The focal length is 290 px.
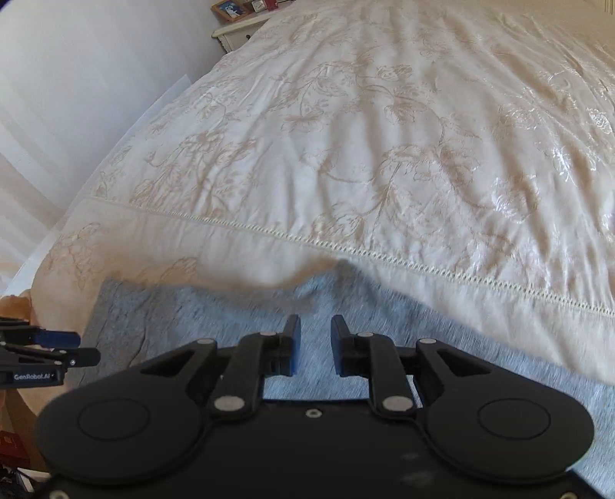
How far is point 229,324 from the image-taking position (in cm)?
18.3

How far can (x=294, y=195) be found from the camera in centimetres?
25.2

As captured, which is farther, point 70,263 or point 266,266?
point 70,263

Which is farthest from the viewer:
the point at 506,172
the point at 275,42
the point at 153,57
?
the point at 153,57

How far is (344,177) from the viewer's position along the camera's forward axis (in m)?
0.25

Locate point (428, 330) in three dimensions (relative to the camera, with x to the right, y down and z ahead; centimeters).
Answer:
(6.7, 4.6, 15.8)

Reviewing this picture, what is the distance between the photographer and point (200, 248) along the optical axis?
0.26 m

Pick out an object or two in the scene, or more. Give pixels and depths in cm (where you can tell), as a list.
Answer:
- white nightstand (234,32): 128.1 cm
- pants (230,318): 18.6 cm
- white wall (77,96)
- bedspread (384,153): 24.9 cm

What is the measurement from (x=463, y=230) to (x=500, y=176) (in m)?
0.07

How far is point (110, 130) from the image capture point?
38.87 inches

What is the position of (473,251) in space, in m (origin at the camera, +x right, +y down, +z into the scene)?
(0.113, -0.001, 0.185)

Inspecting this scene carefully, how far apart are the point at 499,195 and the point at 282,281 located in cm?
18.9

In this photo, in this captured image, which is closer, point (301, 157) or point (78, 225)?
point (301, 157)

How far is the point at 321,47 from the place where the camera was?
0.43 m

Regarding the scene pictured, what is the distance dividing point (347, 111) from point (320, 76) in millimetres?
118

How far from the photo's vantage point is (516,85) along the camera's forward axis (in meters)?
0.26

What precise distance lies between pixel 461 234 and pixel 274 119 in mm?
257

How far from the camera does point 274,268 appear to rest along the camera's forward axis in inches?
8.76
